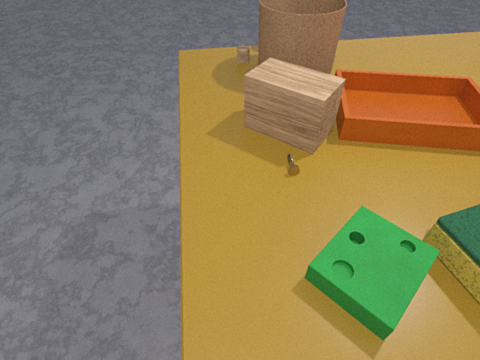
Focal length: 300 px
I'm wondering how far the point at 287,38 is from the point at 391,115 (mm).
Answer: 177
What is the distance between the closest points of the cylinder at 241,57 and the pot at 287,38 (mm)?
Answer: 24
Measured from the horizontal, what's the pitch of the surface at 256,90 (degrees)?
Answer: 90
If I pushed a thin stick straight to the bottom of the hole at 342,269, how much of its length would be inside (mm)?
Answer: 4
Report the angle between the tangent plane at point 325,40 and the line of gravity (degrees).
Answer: 1
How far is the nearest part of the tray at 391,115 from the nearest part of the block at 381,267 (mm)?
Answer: 126
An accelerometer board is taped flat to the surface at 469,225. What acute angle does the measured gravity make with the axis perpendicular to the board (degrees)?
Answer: 0
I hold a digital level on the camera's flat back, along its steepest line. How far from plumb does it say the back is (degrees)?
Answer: 45
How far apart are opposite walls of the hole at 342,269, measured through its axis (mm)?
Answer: 17
